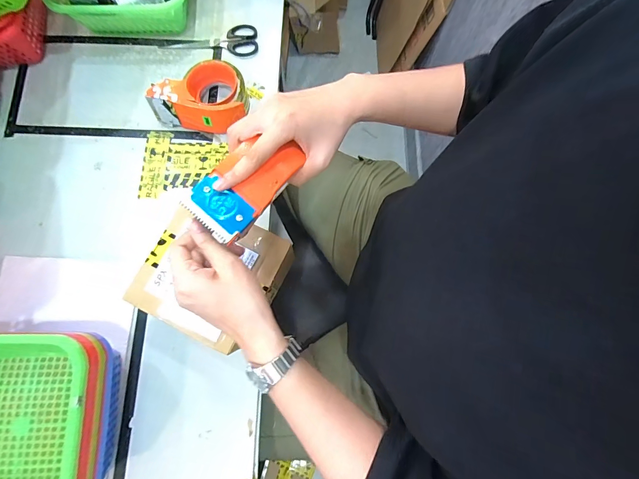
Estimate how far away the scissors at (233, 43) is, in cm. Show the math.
Opposite edges: (158, 46), (258, 46)
Real span across the line of sight ≈ 18.3 cm
Span in pixels = 258 − 158 = 100 px
Focal length ≈ 330 px
Distance = focal length × real span ÷ span in pixels = 330 × 18.3 ÷ 100 = 60.4 cm
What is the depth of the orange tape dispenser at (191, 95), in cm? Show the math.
Opposite edges: (145, 96), (248, 96)
Real span across the line of sight ≈ 17.0 cm
Span in pixels = 248 − 145 = 103 px
Distance = focal length × real span ÷ span in pixels = 330 × 17.0 ÷ 103 = 54.5 cm
